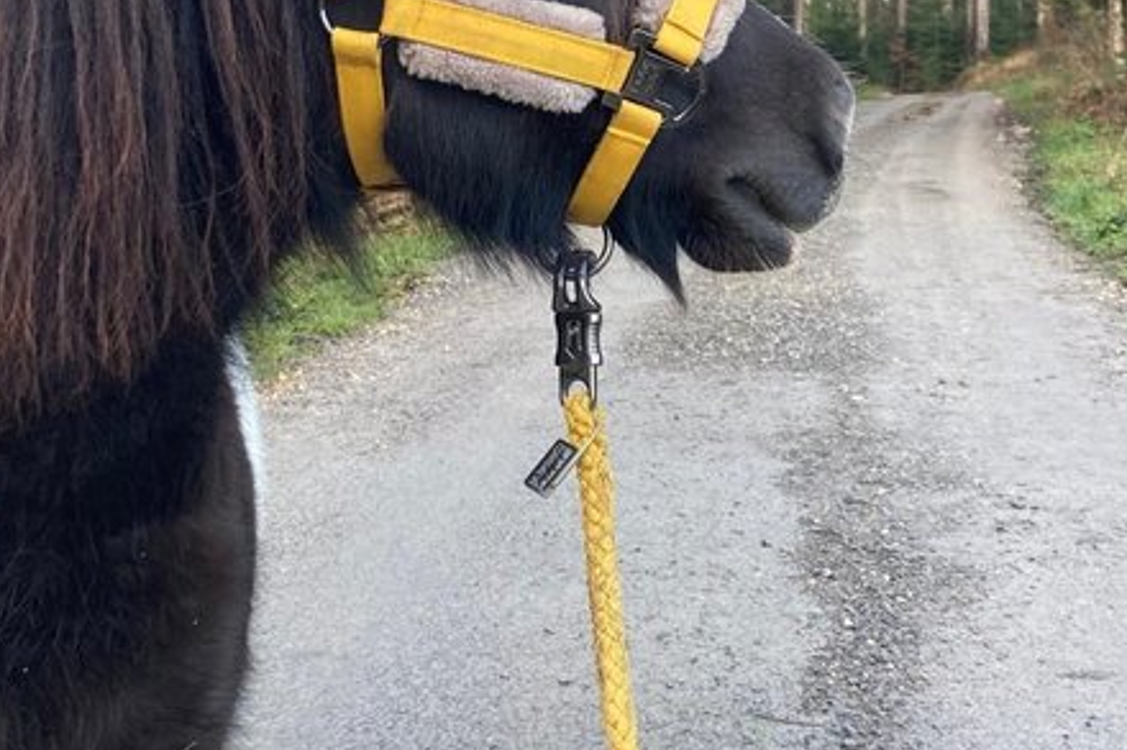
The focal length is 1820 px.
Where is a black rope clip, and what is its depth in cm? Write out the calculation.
Position in the image: (575, 349)
Endpoints: (557, 485), (587, 247)
Size in the image = √((587 − 557)² + (485 − 247)²) = 240 px
True size ≈ 12.0 cm
Depth = focal length × true size / size in the image = 1820 × 12.0 / 240 = 91.0 cm
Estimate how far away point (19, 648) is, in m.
0.85
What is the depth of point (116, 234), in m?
0.81
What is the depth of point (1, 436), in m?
0.84
